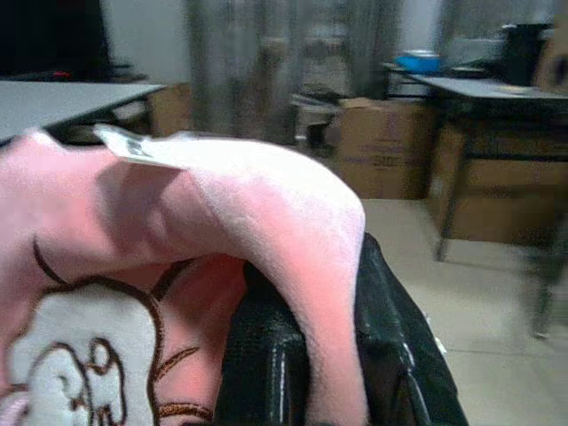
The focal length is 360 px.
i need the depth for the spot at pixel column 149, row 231 ~8.5 cm
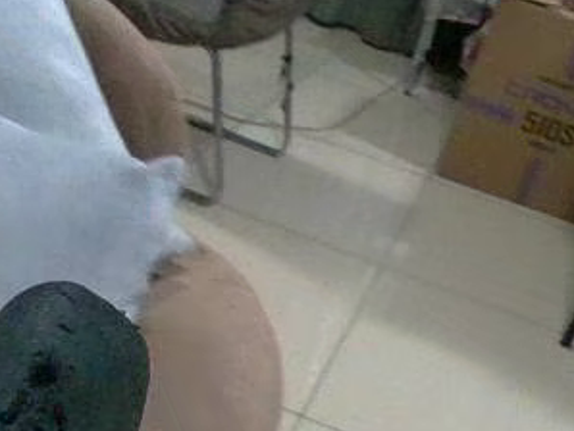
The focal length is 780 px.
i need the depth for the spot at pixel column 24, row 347 ~8.0 cm
